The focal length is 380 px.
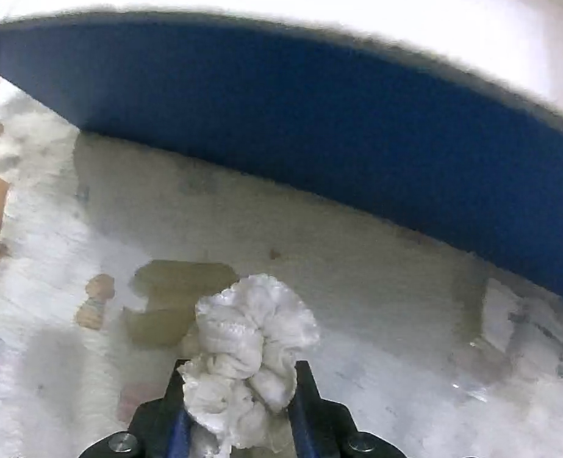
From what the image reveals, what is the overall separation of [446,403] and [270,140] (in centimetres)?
12.2

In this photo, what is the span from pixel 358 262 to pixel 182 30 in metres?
0.115

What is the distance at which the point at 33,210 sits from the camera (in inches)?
7.31

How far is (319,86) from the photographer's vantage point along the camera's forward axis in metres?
0.083

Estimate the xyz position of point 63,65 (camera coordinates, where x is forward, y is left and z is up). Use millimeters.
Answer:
(116, 80, 66)

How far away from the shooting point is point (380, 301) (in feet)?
0.492

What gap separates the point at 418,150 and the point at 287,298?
58 millimetres

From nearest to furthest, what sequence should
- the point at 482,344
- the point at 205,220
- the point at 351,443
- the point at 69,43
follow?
1. the point at 351,443
2. the point at 69,43
3. the point at 482,344
4. the point at 205,220

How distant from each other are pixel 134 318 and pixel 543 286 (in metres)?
0.190

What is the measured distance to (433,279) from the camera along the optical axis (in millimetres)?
151

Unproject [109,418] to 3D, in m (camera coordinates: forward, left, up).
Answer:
(0.134, 0.073, -0.080)

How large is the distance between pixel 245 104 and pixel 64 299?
13.0 centimetres

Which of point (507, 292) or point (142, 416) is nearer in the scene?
point (142, 416)

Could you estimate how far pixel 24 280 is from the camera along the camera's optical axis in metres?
0.166

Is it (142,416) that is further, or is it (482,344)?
(482,344)

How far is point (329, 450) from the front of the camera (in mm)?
74

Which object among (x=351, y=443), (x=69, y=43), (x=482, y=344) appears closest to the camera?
(x=351, y=443)

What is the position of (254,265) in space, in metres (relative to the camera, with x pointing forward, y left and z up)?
(0.161, 0.012, -0.016)

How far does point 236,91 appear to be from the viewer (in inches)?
4.00

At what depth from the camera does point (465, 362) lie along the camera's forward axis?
0.443 ft

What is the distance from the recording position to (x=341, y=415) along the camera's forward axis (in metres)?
0.088

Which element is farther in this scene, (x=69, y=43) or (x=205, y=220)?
(x=205, y=220)

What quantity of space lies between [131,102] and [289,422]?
0.430 feet
